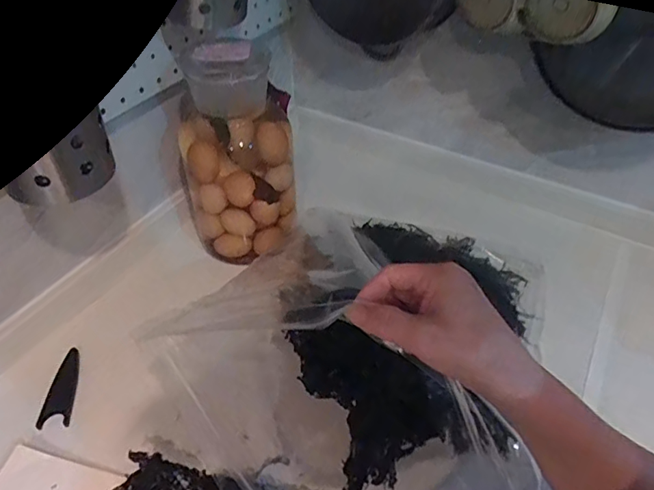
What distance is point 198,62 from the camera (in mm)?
577

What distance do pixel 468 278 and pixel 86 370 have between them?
470 millimetres

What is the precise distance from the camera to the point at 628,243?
720 millimetres

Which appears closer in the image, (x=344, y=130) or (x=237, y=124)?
(x=237, y=124)

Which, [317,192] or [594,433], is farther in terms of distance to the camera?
[317,192]

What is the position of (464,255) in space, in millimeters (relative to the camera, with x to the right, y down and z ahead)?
(187, 14, 684)

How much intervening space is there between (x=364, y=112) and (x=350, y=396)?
618mm

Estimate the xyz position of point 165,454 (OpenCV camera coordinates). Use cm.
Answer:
(-16.5, 21.4, 51.7)

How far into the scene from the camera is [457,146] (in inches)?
34.77

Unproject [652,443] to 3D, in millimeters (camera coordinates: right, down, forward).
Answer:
(344, 210, 536)

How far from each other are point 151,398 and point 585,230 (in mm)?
646

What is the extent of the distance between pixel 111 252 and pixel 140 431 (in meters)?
0.248

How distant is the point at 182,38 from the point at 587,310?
0.619 metres

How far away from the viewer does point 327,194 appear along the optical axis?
1.051 meters

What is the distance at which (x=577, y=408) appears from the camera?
310 mm

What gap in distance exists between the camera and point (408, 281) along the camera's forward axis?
32.5 cm

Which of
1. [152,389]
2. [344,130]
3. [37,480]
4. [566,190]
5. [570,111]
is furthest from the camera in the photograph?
[344,130]

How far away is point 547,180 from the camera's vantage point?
2.468 ft

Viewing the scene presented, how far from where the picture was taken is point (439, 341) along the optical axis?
30.1 centimetres

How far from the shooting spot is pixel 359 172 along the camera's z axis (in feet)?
3.240

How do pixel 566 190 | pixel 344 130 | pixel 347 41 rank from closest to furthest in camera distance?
pixel 566 190 < pixel 347 41 < pixel 344 130

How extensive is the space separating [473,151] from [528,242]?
0.177 m

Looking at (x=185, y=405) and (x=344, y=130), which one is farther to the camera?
(x=344, y=130)
